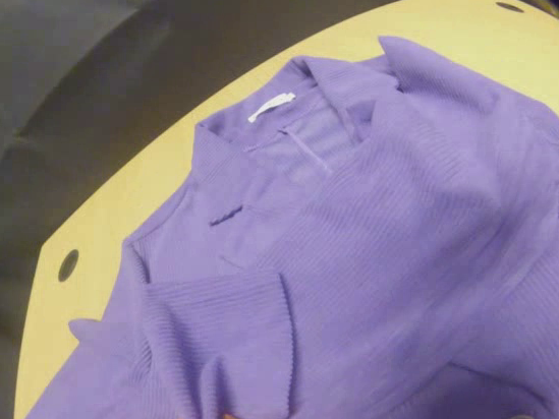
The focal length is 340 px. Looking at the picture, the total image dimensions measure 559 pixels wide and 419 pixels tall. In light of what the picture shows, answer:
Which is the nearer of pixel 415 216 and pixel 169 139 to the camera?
pixel 415 216

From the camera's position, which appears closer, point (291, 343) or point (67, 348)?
point (291, 343)

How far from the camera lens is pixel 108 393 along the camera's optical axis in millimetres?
192

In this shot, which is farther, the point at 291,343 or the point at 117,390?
the point at 117,390

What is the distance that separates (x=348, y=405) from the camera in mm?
119

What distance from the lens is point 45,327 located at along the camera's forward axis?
341 millimetres

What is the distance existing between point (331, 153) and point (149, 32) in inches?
12.61

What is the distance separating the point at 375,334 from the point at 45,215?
1.944 feet

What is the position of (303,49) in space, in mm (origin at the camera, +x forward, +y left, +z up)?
(411, -50, 256)

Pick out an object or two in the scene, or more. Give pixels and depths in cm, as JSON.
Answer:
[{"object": "light wooden table", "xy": [121, 205], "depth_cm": 40.5}, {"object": "purple collared garment", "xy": [385, 234], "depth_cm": 15.8}]

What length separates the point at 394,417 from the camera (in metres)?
0.11

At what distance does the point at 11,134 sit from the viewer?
0.37 metres

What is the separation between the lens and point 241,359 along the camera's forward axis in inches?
5.86

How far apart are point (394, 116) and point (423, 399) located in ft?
0.59

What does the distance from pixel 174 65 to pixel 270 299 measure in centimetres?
39.7

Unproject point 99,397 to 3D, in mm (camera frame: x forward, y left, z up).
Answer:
(193, 140, -170)

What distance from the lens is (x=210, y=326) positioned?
0.16 metres

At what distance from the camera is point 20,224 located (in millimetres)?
484
